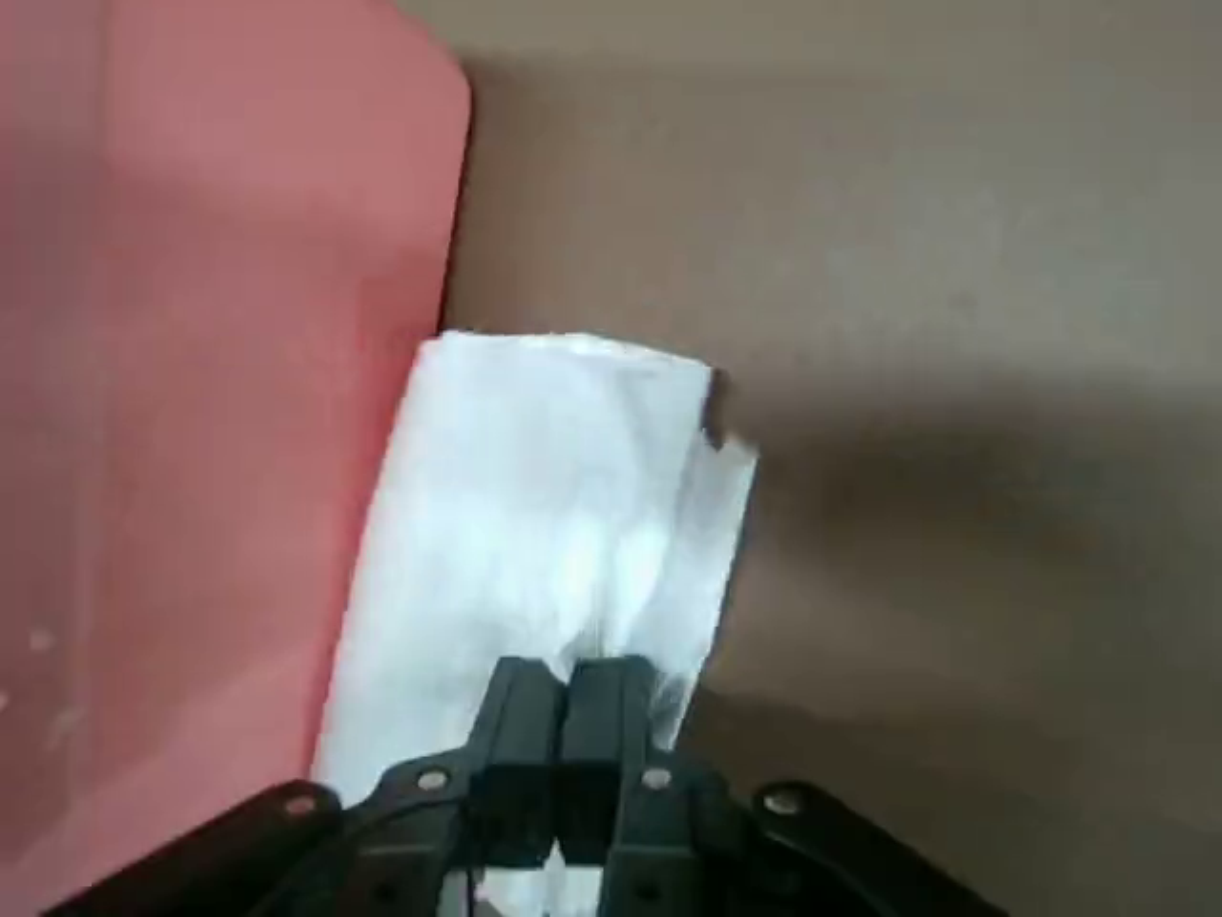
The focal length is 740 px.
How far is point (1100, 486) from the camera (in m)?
0.131
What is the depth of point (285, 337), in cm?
13.5
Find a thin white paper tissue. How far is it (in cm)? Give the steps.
Position in the image: (558, 507)
Edges: (363, 544), (715, 625)
Size in the image = √((715 − 363)² + (625 − 544)²) = 361 px
True size ≈ 8.4 cm
Distance = focal length × true size ÷ size in the image = 740 × 8.4 ÷ 361 = 17.2 cm
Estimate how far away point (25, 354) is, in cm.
9.4
